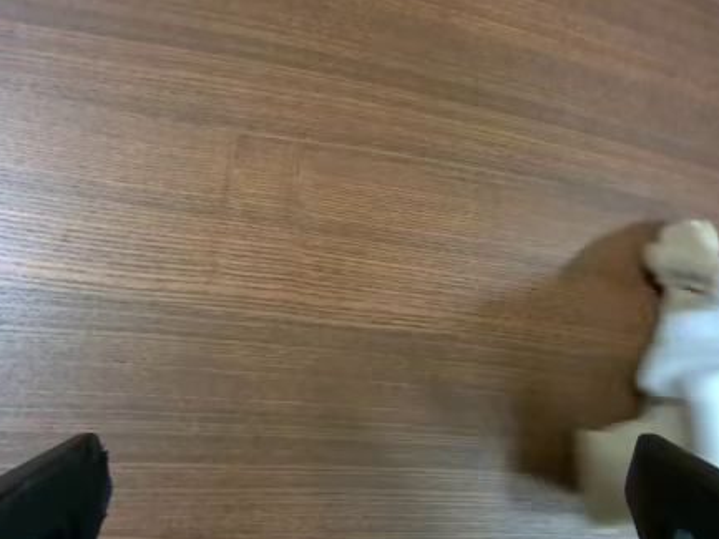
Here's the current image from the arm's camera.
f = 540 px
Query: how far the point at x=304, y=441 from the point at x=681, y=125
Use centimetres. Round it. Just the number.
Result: 36
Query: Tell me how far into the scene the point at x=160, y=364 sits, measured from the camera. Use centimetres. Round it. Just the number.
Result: 28
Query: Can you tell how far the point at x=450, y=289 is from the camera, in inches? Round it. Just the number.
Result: 13
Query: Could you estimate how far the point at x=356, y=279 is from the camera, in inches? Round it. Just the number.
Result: 13
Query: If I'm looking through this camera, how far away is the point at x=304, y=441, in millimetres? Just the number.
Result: 299
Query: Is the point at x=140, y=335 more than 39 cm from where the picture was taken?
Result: No
